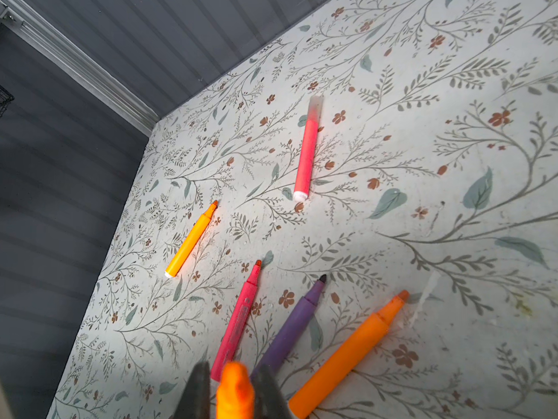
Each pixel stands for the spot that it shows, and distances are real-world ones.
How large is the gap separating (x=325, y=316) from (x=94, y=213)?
0.58m

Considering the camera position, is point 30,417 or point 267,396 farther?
point 30,417

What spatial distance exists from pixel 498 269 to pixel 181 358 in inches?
11.90

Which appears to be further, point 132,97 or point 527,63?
point 132,97

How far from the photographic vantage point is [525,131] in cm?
23.6

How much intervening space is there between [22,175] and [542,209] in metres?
0.73

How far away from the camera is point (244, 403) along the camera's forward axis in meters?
0.07

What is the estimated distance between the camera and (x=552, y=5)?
0.27 meters

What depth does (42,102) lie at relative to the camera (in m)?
0.55

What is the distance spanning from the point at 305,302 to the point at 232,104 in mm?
377

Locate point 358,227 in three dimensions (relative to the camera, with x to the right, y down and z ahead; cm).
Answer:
(6.9, 1.5, 27.1)

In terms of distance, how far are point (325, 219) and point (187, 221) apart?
0.768ft

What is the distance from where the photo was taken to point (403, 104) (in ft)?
1.00

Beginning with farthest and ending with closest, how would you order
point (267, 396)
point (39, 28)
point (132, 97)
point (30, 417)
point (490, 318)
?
point (132, 97)
point (39, 28)
point (30, 417)
point (490, 318)
point (267, 396)

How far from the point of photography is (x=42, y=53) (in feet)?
1.85

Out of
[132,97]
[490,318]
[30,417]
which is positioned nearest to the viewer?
[490,318]

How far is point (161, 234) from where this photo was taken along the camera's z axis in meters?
0.46

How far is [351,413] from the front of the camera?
0.21m

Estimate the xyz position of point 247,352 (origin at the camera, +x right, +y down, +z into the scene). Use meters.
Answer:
(-0.032, 0.130, 0.275)

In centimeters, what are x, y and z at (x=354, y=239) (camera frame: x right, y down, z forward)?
(6.5, 2.5, 26.8)

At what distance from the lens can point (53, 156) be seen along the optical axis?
21.57 inches

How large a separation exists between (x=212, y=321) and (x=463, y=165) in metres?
0.27

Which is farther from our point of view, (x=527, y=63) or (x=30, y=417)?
(x=30, y=417)
